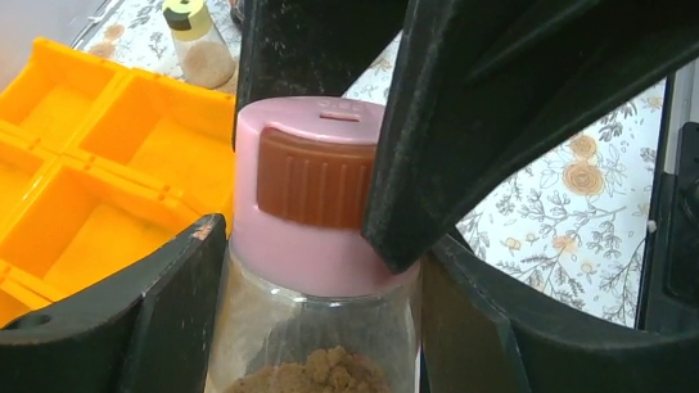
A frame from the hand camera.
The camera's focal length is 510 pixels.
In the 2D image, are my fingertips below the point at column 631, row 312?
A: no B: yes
A: no
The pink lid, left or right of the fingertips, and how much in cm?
0.2 centimetres left
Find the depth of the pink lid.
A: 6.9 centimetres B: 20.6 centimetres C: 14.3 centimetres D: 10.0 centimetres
D: 10.0 centimetres
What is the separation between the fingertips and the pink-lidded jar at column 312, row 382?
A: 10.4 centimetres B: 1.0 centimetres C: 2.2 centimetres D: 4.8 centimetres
D: 4.8 centimetres
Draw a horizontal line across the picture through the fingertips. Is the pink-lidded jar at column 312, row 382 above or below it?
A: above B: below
B: below
